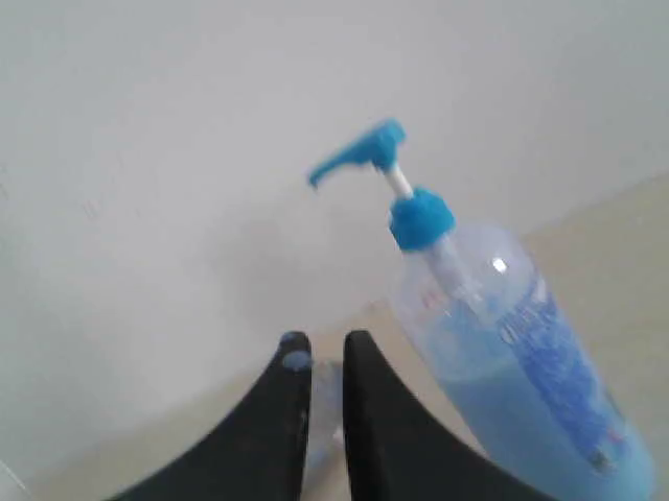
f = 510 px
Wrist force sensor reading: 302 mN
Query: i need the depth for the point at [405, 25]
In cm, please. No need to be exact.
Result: 57 cm
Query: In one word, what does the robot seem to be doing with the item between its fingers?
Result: Grasping
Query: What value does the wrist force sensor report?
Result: 302 mN
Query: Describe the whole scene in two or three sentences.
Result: A tilted, slightly blurry view shows a clear pump bottle with a blue top and bluish contents standing on a light tan surface. Two dark gripper fingers reach in from the bottom edge, with a small pale object between or just behind them. A plain pale wall fills the background.
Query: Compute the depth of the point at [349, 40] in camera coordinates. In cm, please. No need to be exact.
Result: 58 cm
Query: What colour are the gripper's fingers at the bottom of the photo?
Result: Black
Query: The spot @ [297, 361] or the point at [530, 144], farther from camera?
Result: The point at [530, 144]
